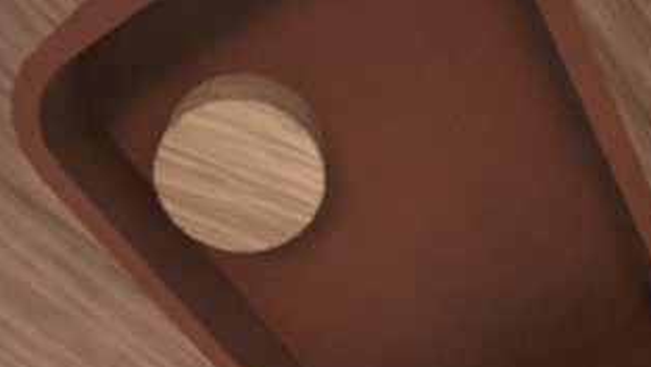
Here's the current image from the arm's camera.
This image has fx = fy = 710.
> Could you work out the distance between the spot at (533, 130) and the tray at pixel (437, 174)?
3.7 cm
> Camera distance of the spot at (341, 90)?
25.1 cm
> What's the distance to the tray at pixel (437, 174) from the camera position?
26.8 cm
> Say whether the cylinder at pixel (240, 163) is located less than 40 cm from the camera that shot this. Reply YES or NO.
YES
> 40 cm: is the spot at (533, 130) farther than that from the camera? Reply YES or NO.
NO
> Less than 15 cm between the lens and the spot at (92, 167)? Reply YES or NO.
NO
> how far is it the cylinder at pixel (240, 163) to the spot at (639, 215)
12.8 cm
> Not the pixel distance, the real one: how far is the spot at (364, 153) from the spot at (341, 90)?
2.6 cm
